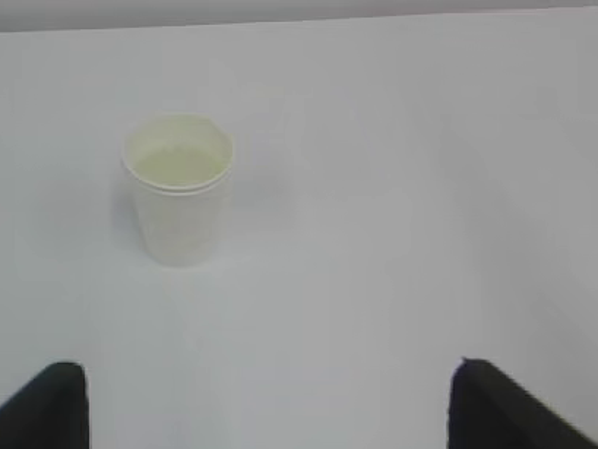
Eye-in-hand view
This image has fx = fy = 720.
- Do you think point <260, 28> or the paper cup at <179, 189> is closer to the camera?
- The paper cup at <179, 189>.
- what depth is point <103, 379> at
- 41.7 cm.
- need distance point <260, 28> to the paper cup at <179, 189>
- 31.1 cm.
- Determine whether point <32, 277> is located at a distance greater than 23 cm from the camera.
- Yes.
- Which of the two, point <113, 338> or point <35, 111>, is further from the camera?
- Point <35, 111>.
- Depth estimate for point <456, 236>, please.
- 51.6 cm.
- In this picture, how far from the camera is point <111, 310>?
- 45.0 cm.
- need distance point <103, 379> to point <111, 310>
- 4.9 cm.
